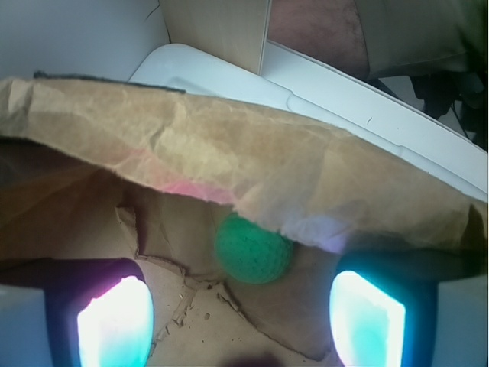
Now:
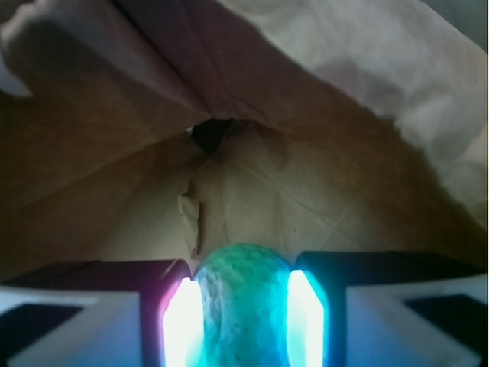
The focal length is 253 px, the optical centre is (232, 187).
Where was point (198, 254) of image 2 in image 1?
[140, 254]
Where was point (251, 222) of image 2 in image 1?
[185, 219]
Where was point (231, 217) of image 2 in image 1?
[167, 217]
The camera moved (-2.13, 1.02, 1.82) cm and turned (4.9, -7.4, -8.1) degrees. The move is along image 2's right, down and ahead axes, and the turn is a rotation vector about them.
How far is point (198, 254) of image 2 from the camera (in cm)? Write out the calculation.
Match in image 1: (140, 254)
Lens distortion: small
Without the rotation = (140, 254) rotated by (-4.9, 7.4, 8.1) degrees = (164, 263)
Shift in x = 164 - 198 = -34 px
Pixels from centre = 164 - 232 = -68 px
Depth = (focal length * move right - pixels from centre * move ahead) / shift = (253 * (-2.13) - (-68) * 1.82) / (-34) = (-538.89 - (-123.76)) / (-34) = -415.13 / (-34) = 12.2 cm
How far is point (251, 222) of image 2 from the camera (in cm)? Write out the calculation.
Match in image 1: (185, 219)
Lens distortion: small
Without the rotation = (185, 219) rotated by (-4.9, 7.4, 8.1) degrees = (212, 236)
Shift in x = 212 - 251 = -39 px
Pixels from centre = 212 - 232 = -20 px
Depth = (focal length * move right - pixels from centre * move ahead) / shift = (253 * (-2.13) - (-20) * 1.82) / (-39) = (-538.89 - (-36.4)) / (-39) = -502.49 / (-39) = 12.9 cm
